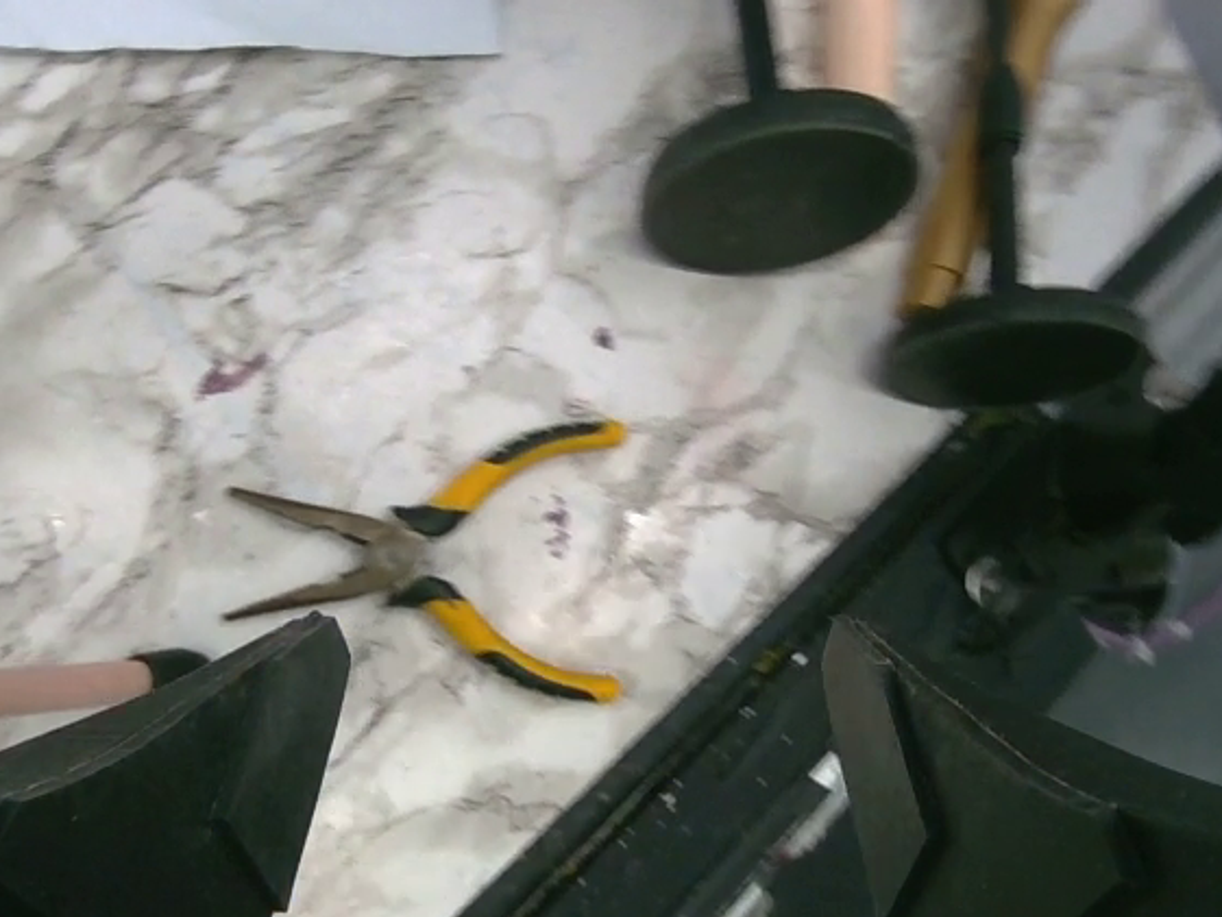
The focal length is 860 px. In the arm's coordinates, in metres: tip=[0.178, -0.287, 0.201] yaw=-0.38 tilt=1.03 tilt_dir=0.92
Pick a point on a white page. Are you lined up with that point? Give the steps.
White page: at (475, 33)
Spot straight below the gripper: (403, 627)
Gap right in the picture ≈ 0.023 m
Gap up in the picture ≈ 0.242 m
Picture right, in the arm's axes = (cos(yaw), sin(yaw)) = (cos(-0.38), sin(-0.38)) = (0.929, -0.371)
Picture up, in the arm's axes = (-sin(yaw), cos(yaw)) = (0.371, 0.929)
Move = gap right * picture right + gap up * picture up = 0.023 * (0.929, -0.371) + 0.242 * (0.371, 0.929) = (0.111, 0.216) m
Target = tip + move = (0.178, -0.287) + (0.111, 0.216) = (0.289, -0.071) m
Length of the move = sqrt(0.111^2 + 0.216^2) = 0.243 m
Lined up (within 0.02 m)? 0.243 >= 0.02, so no
